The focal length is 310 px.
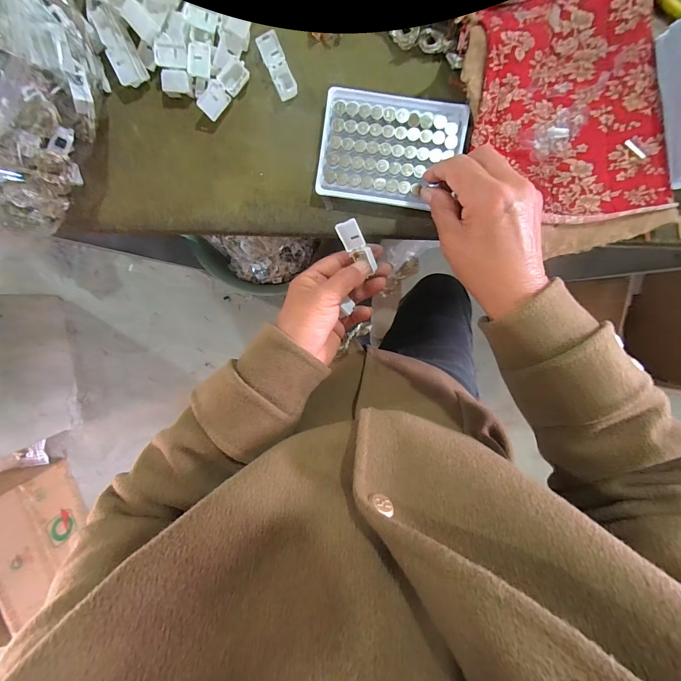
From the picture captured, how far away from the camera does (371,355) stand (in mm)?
387

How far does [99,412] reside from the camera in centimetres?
109.2

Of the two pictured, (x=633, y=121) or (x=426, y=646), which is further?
(x=633, y=121)

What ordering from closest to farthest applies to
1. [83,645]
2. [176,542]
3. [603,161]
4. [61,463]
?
1. [83,645]
2. [176,542]
3. [603,161]
4. [61,463]

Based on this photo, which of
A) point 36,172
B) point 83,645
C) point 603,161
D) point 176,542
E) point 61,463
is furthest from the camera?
point 61,463

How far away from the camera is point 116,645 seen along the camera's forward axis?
5.38 inches

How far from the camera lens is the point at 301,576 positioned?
0.161m

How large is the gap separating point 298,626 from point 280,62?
16.01 inches

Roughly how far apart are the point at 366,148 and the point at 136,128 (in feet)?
0.735

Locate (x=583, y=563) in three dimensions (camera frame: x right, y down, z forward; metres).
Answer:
(0.114, 0.105, 0.147)

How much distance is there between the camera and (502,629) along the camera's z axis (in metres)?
0.109

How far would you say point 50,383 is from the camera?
94.9 centimetres

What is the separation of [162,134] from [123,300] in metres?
0.909

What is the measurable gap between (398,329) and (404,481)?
0.426m

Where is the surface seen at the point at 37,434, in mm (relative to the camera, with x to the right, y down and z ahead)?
(-917, 286, 947)

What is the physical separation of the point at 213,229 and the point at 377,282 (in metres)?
0.172

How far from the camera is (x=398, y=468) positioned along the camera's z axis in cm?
21.0

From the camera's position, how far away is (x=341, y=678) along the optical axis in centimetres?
11.8

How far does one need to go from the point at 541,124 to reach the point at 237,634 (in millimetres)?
421

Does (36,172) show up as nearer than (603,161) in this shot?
Yes

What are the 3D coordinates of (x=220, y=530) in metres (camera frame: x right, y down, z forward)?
(-0.069, 0.109, 0.179)

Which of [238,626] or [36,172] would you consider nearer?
[238,626]

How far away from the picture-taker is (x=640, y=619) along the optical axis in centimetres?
12.9
